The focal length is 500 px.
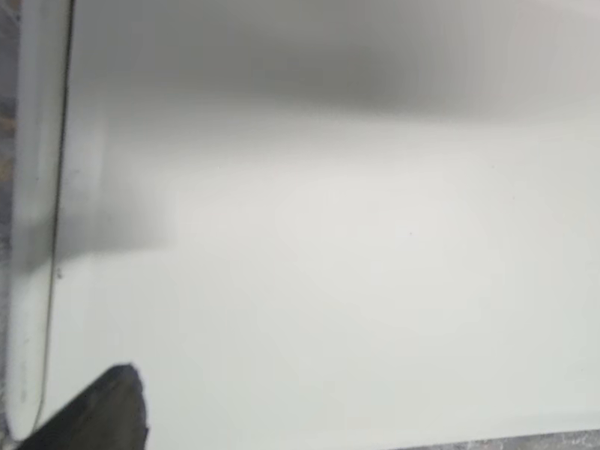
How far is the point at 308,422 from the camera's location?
17.5cm

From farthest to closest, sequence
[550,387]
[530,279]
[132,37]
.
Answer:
1. [550,387]
2. [530,279]
3. [132,37]

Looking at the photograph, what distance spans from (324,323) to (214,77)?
75mm

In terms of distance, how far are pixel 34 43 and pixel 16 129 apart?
0.060ft

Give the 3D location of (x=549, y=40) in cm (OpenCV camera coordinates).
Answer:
(6.8, -4.7, 12.3)

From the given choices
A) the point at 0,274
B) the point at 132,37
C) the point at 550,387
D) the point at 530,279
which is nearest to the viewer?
the point at 132,37

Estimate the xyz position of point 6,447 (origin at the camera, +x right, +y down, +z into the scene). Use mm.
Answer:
(-73, 50, 158)

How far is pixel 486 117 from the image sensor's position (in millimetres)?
132

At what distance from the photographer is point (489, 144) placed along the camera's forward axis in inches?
5.35

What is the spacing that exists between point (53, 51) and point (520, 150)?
0.12 m

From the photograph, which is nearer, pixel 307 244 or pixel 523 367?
pixel 307 244

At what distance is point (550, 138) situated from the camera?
0.14 metres

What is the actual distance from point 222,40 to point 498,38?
0.07m

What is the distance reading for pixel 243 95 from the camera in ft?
0.40

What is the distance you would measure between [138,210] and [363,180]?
0.06 meters

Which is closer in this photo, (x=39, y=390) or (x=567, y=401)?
(x=39, y=390)

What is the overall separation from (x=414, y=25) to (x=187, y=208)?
0.07m

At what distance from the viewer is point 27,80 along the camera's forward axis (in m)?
0.11

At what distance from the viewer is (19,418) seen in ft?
0.50

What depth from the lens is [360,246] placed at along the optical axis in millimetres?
146

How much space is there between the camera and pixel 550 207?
0.15 m

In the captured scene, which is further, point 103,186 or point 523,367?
point 523,367

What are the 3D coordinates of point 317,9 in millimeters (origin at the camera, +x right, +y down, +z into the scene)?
(4, -47, 112)
